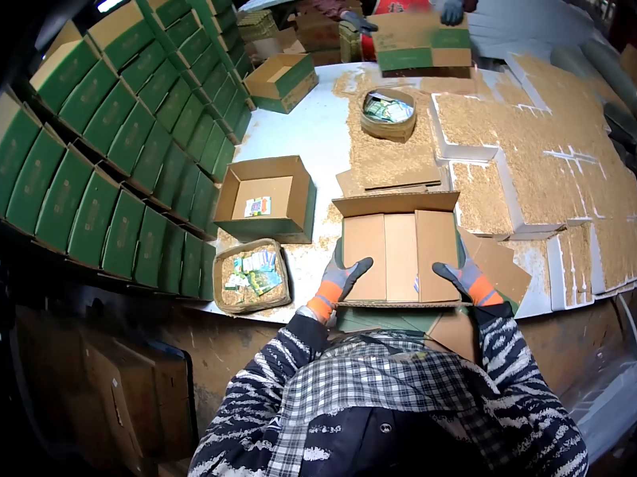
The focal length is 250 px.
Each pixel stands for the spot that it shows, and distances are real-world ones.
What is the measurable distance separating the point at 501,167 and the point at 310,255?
2.150 feet

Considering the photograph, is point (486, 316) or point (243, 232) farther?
point (243, 232)

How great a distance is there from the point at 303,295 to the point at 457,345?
1.439 feet

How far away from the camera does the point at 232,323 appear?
1504 millimetres

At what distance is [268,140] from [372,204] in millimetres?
643

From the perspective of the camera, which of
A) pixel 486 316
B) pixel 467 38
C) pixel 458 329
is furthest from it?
pixel 467 38

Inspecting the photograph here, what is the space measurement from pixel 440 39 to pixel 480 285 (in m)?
0.96

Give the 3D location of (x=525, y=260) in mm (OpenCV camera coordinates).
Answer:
(656, 73, 571)

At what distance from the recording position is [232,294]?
0.70m

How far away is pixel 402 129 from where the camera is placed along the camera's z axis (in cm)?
69.6

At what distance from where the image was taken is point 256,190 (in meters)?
0.76

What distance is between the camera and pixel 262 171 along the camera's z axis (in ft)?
2.30

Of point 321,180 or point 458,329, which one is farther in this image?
point 321,180

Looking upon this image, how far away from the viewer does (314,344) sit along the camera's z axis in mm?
436

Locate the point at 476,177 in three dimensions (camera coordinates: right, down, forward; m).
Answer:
(0.473, -0.185, 0.608)

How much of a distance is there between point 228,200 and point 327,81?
0.73 metres

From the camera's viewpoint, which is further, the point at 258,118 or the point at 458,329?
the point at 258,118

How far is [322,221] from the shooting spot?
76.3 cm

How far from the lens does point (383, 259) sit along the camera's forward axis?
0.48 metres

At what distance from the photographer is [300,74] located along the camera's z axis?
85.5 centimetres

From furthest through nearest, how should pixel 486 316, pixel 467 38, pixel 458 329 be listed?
pixel 467 38, pixel 458 329, pixel 486 316

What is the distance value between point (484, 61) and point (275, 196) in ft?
6.59

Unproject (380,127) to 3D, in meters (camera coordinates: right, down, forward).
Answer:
(0.189, -0.354, 0.701)
